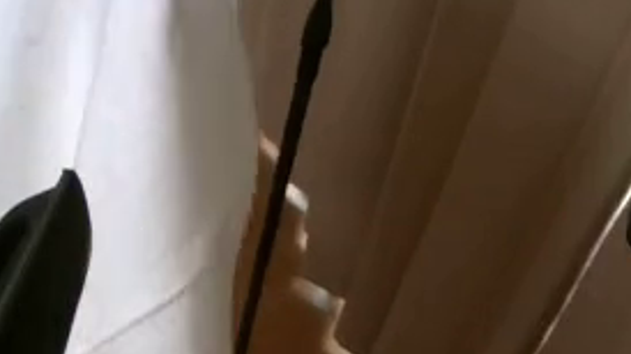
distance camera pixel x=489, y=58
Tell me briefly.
Roughly 97.4 centimeters from the viewpoint.

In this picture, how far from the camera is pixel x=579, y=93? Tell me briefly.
Around 82.8 centimeters.

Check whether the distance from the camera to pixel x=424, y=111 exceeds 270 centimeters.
no

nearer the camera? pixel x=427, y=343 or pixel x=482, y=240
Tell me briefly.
Pixel x=482, y=240, by the look of it.

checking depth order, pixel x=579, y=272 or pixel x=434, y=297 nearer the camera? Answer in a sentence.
Pixel x=579, y=272 is nearer.

